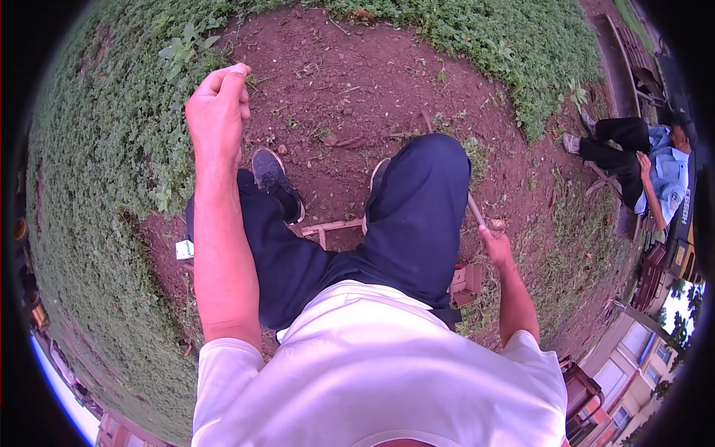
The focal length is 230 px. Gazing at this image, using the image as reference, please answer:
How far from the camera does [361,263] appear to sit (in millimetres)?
435

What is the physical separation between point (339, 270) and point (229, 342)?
0.24m

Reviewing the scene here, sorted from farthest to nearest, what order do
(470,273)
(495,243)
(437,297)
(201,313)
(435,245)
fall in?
(470,273), (495,243), (437,297), (435,245), (201,313)

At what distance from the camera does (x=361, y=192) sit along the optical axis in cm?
77.1

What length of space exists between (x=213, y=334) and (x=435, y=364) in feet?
0.94

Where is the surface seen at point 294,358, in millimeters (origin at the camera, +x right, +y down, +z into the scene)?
(-83, 165, 231)

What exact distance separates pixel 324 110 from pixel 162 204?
0.62m

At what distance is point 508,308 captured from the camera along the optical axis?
403 millimetres

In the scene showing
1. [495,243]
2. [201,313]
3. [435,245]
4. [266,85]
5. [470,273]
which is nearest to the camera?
[201,313]

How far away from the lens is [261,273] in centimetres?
31.8

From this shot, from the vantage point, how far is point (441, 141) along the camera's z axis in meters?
0.30

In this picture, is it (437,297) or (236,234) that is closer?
(236,234)

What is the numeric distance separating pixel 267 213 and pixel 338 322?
0.675ft

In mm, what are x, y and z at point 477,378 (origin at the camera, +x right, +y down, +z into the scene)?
(127, 176, 186)

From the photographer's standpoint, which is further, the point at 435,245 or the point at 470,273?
the point at 470,273

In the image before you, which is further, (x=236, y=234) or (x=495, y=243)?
(x=495, y=243)

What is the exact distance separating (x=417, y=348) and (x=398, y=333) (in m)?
0.05

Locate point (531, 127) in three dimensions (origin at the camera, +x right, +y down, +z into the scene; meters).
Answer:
(0.760, -0.425, 0.757)

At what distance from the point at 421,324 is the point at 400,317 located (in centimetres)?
3.6

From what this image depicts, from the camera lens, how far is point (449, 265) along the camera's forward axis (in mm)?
389

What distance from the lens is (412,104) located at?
711 mm

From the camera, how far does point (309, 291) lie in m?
0.41

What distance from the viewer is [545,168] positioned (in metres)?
0.92
